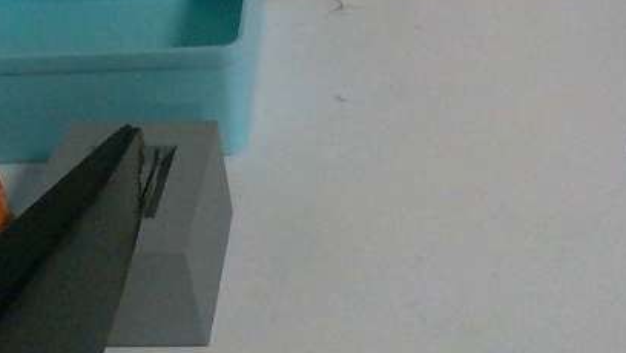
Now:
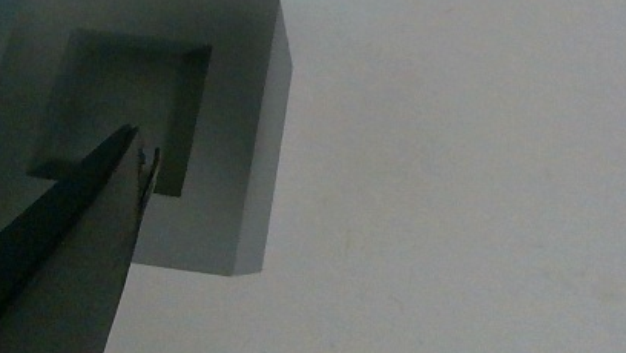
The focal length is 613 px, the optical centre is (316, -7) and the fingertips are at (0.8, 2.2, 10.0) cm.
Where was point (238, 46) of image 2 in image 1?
[192, 146]
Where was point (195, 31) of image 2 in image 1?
[166, 139]
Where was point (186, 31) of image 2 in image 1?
[161, 139]
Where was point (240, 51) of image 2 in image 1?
[193, 149]
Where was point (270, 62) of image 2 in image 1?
[210, 154]
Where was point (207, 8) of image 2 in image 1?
[174, 129]
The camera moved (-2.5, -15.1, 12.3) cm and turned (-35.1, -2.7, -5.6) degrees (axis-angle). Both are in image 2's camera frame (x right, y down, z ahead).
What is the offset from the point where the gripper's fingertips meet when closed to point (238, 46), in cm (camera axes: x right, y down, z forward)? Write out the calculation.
Same point in image 1: (192, 146)
Lens distortion: small
Corrected for the turn = (192, 146) rotated by (35.1, 2.7, 5.6) degrees = (222, -255)
Shift in y = -255 - 46 = -301 px
Pixels from centre = -255 - (-7) = -248 px
Depth = (focal length * move down - pixels from centre * move ahead) / shift = (613 * (-15.1) - (-248) * 12.3) / (-301) = (-9256.3 - (-3050.4)) / (-301) = -6205.9 / (-301) = 20.6 cm
Right of the camera = (x - centre x) * depth / focal length = (238 - 316) * 20.6 / 613 = -2.6 cm
Down from the camera = (y - centre y) * depth / focal length = (46 - (-7)) * 20.6 / 613 = 1.8 cm
From the fingertips = (right, down, depth) - fingertips = (-2.6, 1.8, 20.6) - (0.8, 2.2, 10.0) = (-3.4, -0.4, 10.6) cm
If I closed now, would that point be between the fingertips? no
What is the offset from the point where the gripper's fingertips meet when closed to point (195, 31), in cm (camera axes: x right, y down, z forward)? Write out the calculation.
Same point in image 1: (166, 139)
Lens distortion: small
Corrected for the turn = (166, 139) rotated by (35.1, 2.7, 5.6) degrees = (195, -265)
Shift in y = -265 - 31 = -296 px
Pixels from centre = -265 - (-7) = -258 px
Depth = (focal length * move down - pixels from centre * move ahead) / shift = (613 * (-15.1) - (-258) * 12.3) / (-296) = (-9256.3 - (-3173.4)) / (-296) = -6082.9 / (-296) = 20.6 cm
Right of the camera = (x - centre x) * depth / focal length = (195 - 316) * 20.6 / 613 = -4.1 cm
Down from the camera = (y - centre y) * depth / focal length = (31 - (-7)) * 20.6 / 613 = 1.3 cm
From the fingertips = (right, down, depth) - fingertips = (-4.1, 1.3, 20.6) - (0.8, 2.2, 10.0) = (-4.9, -0.9, 10.6) cm
If I closed now, would that point be between the fingertips? no
